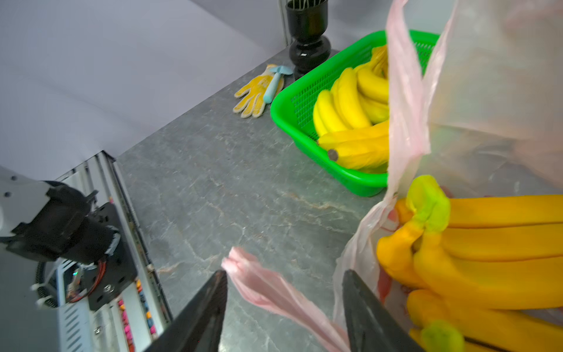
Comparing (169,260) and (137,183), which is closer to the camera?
(169,260)

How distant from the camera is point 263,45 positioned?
27.64 inches

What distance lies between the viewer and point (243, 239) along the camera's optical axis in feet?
1.084

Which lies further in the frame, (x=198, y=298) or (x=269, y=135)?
(x=269, y=135)

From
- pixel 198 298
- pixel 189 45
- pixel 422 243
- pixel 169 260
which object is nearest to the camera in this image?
pixel 198 298

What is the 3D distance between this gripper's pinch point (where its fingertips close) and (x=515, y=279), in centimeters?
17.5

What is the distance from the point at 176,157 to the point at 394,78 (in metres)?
0.489

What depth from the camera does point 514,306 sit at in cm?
14.0

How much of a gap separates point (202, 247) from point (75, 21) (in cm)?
49.5

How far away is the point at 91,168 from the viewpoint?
50.9 cm

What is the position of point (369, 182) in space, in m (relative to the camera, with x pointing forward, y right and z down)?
(0.251, 0.109, 0.013)

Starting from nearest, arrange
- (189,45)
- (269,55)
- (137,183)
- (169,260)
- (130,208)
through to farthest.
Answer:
(169,260) → (130,208) → (137,183) → (189,45) → (269,55)

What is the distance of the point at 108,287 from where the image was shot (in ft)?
1.022

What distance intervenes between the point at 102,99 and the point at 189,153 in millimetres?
247

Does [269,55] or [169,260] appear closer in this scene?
[169,260]

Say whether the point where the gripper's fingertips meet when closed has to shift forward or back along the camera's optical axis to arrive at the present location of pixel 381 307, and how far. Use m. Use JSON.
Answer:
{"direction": "back", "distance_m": 0.028}

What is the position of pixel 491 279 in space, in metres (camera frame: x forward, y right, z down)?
(0.147, 0.155, 0.076)

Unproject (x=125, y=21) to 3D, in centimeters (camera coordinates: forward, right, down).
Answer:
(44.7, -35.9, -31.6)

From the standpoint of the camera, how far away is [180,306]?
289 mm

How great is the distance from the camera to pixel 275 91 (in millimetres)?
525

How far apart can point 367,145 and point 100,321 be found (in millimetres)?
458

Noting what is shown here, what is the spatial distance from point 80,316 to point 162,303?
130 mm

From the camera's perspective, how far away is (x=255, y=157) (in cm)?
43.2

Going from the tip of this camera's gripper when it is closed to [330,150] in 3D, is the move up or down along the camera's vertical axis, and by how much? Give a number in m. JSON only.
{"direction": "up", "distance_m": 0.075}

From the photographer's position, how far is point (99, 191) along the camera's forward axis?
1.499ft

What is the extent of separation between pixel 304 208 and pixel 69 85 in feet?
1.873

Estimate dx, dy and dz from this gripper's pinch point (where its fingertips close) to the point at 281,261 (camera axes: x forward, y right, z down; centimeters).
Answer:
(20.4, -0.3, 7.7)
